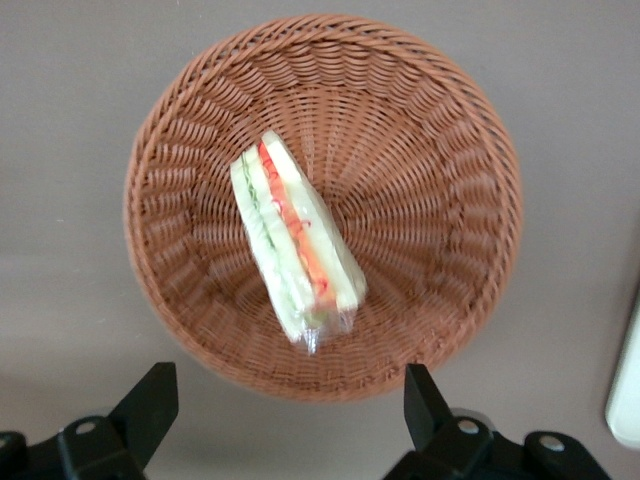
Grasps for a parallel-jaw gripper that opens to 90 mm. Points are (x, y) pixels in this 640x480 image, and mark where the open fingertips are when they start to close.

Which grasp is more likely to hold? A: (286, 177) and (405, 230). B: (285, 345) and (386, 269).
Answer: B

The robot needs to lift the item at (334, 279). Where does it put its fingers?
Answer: [[269, 306], [355, 254]]

